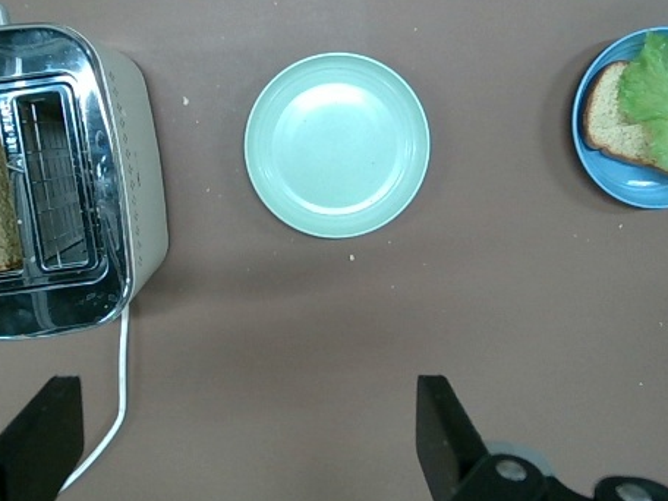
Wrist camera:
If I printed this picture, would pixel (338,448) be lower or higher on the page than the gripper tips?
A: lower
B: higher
A: lower
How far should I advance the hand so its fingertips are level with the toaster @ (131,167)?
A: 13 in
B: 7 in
A: 13 in
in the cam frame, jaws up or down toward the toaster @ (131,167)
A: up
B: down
A: up
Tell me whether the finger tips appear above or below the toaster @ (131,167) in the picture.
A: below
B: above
A: below
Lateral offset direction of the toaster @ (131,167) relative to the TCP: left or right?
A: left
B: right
A: left
